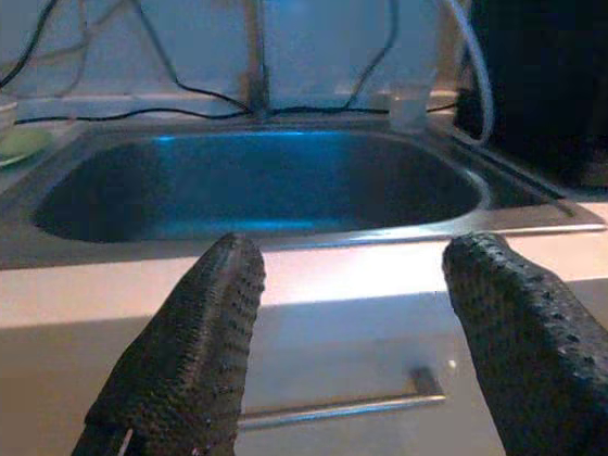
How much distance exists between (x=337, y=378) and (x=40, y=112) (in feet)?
2.107

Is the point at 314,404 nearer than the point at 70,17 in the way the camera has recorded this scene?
Yes

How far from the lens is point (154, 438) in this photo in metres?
0.057

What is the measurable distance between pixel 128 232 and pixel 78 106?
231mm

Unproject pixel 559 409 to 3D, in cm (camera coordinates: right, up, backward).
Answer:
(3.6, -2.6, -6.1)

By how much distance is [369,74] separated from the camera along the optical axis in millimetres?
752

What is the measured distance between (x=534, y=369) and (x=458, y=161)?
1.723ft

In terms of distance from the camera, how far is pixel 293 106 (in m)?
0.758

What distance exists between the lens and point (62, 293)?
0.286 meters

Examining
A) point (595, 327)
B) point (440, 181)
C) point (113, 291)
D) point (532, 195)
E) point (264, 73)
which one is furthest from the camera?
point (264, 73)

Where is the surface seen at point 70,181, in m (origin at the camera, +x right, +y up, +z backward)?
(-0.268, 0.053, -0.511)

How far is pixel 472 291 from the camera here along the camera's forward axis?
0.090m

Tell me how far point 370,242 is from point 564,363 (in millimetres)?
282

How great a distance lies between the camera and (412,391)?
33.0 cm

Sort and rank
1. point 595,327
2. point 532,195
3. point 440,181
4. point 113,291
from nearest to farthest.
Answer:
point 595,327 → point 113,291 → point 532,195 → point 440,181

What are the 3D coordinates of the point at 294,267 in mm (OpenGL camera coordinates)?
(-7, -28, -312)

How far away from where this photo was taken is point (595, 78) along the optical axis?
40.9 cm

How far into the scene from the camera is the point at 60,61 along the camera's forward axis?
0.666 meters

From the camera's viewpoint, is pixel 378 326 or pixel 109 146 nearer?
pixel 378 326

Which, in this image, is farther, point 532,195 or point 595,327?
point 532,195

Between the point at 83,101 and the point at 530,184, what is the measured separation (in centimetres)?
65.2

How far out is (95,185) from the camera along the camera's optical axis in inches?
22.31

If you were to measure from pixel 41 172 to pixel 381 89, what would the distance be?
1.767 feet
